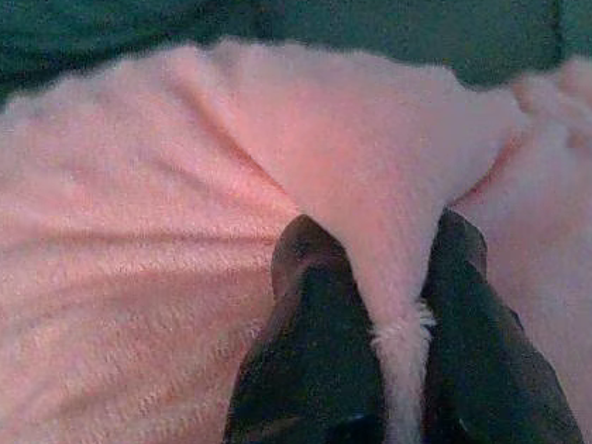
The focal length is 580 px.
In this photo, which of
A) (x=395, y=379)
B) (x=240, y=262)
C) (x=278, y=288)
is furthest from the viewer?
(x=240, y=262)

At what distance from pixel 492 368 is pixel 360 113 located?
0.155 ft

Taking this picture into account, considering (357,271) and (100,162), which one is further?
(100,162)

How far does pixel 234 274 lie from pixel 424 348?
49 mm

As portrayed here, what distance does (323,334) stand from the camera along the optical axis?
64 millimetres

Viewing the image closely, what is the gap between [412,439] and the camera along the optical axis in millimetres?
62

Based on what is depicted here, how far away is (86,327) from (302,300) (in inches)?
2.20

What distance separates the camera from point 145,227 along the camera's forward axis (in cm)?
11.6

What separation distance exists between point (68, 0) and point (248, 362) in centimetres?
51.9

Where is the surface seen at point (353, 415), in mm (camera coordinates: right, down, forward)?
(6, 19, 57)

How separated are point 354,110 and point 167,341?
0.165ft

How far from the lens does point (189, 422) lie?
86 mm

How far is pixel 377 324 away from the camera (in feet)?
0.215

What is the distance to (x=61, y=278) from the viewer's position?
116 millimetres

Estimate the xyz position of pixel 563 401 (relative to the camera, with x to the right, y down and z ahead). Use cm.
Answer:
(3.0, 2.0, 6.2)

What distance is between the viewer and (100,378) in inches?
3.90

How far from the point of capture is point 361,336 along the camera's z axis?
0.064 meters

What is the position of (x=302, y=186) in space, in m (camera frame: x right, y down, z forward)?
(0.001, -0.006, 0.093)

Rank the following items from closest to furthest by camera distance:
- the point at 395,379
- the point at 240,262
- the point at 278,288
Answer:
the point at 395,379
the point at 278,288
the point at 240,262

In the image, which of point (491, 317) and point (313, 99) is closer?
point (491, 317)

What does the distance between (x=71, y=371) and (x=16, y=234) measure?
0.121 feet

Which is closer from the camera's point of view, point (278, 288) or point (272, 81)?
point (278, 288)

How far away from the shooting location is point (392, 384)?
0.063 meters
